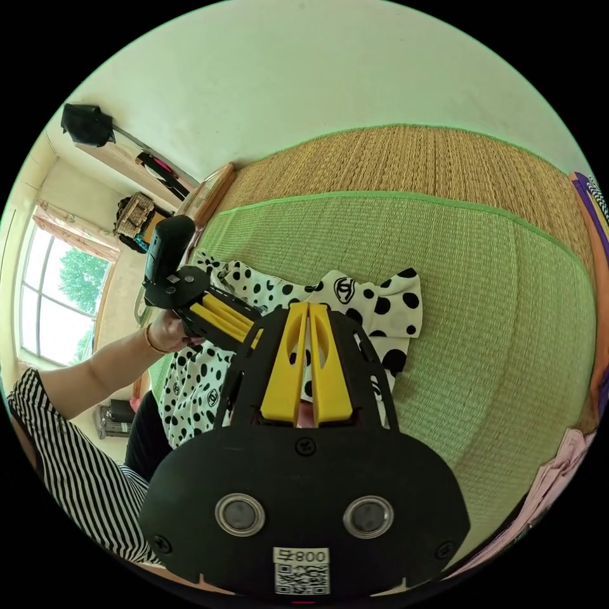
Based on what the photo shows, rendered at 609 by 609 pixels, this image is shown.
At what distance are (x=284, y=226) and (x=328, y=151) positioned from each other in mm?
257

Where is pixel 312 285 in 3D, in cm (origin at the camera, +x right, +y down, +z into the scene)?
(0.7, -3.5, 27.2)

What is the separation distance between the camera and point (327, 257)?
271 mm

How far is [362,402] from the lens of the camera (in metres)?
0.06

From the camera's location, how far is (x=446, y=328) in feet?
0.52

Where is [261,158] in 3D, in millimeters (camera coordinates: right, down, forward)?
(-190, -617, 564)

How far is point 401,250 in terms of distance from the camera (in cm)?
21.1

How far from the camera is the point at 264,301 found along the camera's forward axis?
1.006 feet

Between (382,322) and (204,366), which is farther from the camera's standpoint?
(204,366)

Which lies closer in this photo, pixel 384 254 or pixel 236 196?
pixel 384 254

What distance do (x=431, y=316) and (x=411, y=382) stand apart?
77 millimetres

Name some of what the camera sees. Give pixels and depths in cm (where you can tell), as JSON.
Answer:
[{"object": "bright window", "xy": [57, 292]}, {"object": "tan mat", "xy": [406, 165], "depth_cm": 23.0}]

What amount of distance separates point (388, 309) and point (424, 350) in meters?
0.06

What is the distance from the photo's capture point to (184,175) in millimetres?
807

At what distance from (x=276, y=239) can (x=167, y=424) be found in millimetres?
608

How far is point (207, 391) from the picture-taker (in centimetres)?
31.4

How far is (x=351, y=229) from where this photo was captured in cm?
26.1

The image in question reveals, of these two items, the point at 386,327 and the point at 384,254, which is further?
the point at 384,254
